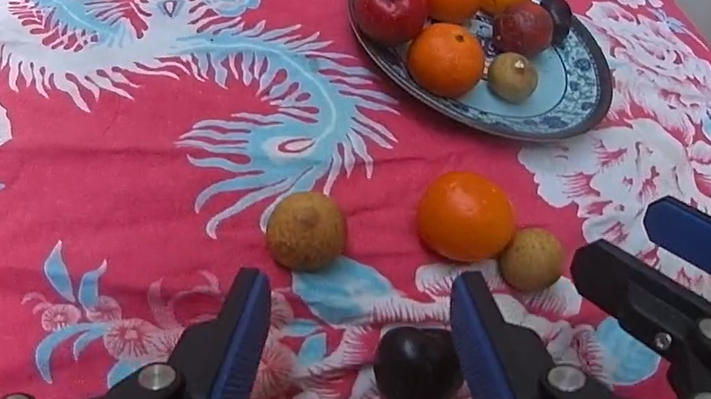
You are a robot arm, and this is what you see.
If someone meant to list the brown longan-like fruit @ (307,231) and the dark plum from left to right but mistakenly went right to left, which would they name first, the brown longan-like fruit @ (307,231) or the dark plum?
the dark plum
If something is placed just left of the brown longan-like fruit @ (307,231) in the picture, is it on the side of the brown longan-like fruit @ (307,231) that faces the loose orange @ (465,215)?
no
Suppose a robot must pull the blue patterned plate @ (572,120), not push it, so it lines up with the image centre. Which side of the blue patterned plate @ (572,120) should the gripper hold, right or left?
left
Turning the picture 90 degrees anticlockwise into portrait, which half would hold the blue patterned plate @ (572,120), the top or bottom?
top
